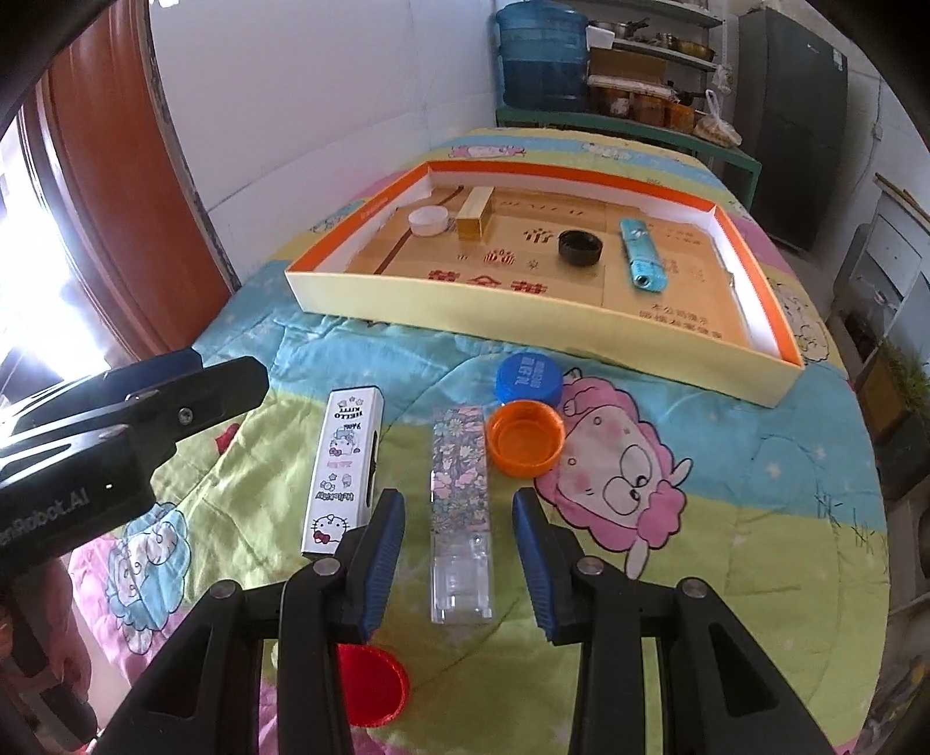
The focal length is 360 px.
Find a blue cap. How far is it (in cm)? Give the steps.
Position in the image: (529, 378)
Opposite edges: (495, 376), (562, 380)
Apparent size = √((562 − 495)² + (380 − 376)²) = 67 px
Physical size ≈ 3.0 cm
Distance from the camera = focal length × physical size ÷ apparent size = 360 × 3.0 ÷ 67 = 16.1 cm
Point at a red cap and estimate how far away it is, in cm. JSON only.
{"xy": [372, 685], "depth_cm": 9.1}
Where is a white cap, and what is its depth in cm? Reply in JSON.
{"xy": [430, 220], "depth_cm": 24.3}
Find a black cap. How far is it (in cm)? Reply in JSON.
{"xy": [579, 247], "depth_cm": 21.8}
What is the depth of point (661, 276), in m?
0.189
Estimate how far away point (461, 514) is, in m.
0.115
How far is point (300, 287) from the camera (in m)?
0.197
